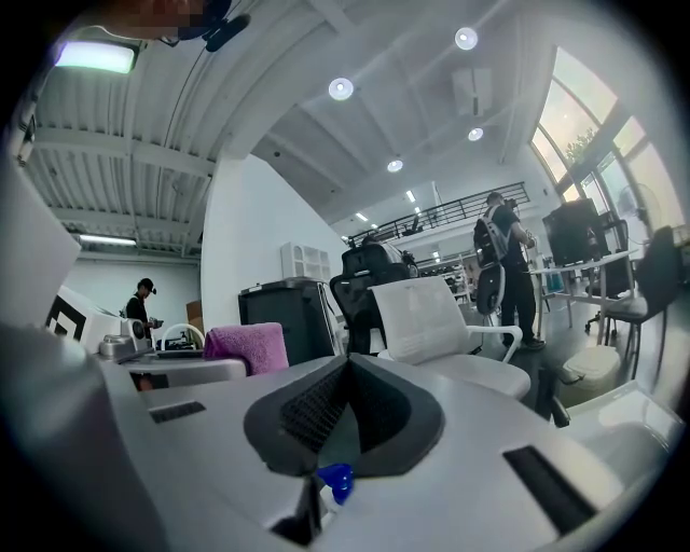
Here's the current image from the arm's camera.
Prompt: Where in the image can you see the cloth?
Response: x=247, y=347

